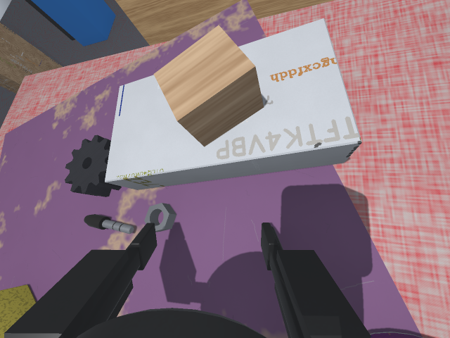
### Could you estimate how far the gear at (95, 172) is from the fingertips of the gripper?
112 millimeters in a straight line.

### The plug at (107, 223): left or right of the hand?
I'm going with left.

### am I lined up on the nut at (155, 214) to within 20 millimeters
no

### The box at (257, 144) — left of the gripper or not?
no

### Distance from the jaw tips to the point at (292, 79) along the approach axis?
About 17 millimeters along the axis.

